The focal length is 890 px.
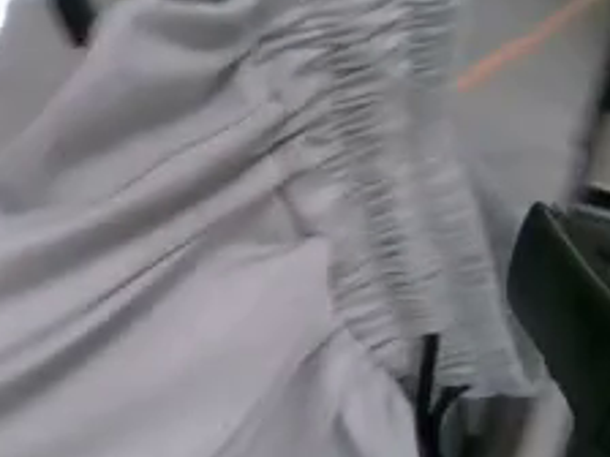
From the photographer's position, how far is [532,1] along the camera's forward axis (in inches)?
59.21

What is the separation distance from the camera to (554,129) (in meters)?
1.379

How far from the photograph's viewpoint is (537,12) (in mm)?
1484

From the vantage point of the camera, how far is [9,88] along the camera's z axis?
5.095ft

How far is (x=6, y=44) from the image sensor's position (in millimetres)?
1604

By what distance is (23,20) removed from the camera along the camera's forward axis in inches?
64.37

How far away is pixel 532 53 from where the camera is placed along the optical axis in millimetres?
1439

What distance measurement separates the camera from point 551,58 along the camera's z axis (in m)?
1.431

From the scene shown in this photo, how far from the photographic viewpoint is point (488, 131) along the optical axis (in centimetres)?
137.2
